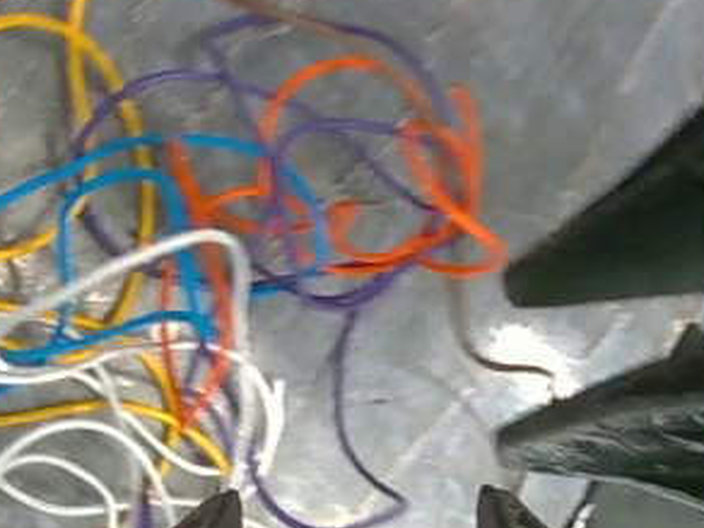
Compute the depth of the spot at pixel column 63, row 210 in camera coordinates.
about 20 cm
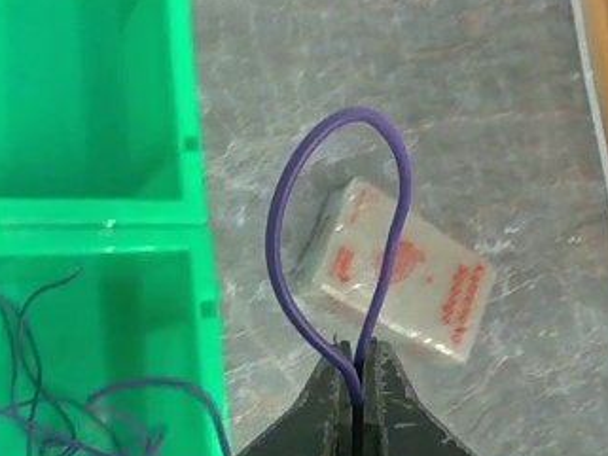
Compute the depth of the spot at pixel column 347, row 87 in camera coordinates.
about 46 cm
